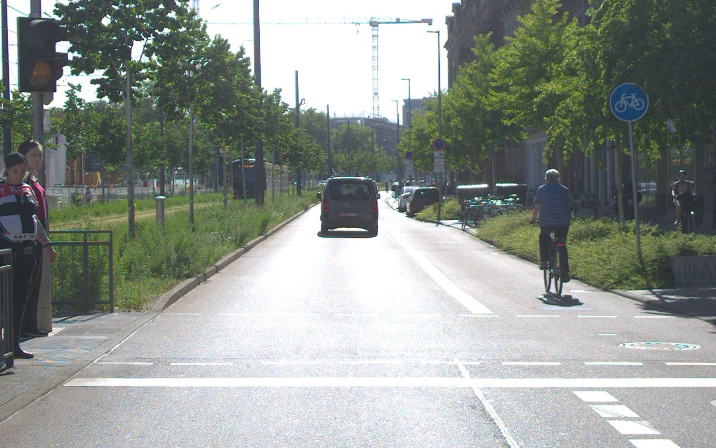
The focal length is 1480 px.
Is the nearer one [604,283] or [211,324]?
[211,324]

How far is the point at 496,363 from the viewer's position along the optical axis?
12.8 metres

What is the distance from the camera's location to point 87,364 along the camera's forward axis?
12414 mm

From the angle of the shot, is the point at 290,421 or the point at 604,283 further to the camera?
the point at 604,283

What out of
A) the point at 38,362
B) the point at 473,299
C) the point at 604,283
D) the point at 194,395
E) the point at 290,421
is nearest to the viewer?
the point at 290,421

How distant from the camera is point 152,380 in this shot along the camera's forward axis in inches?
456

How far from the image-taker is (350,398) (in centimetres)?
1058

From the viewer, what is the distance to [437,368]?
40.2ft

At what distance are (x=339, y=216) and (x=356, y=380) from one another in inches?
1340

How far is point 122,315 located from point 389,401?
712 centimetres

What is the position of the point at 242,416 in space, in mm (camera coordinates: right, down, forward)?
(-763, 1263, 9805)

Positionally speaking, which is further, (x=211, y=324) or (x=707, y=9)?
(x=707, y=9)

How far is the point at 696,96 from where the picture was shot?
72.8ft

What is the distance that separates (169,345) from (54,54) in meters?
3.15

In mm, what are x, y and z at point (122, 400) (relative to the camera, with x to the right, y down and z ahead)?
(-1671, 1243, 10532)

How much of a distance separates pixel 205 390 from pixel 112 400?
2.61ft

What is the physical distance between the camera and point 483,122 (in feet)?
212

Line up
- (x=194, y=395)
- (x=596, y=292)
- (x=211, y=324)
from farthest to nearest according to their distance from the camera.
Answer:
(x=596, y=292)
(x=211, y=324)
(x=194, y=395)

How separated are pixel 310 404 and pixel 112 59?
1466 cm

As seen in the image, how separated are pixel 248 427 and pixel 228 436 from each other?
49cm

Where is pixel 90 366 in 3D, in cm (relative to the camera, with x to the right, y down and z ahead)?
(-222, 118, 1231)

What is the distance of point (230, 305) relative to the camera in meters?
18.7

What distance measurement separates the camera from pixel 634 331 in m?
15.8
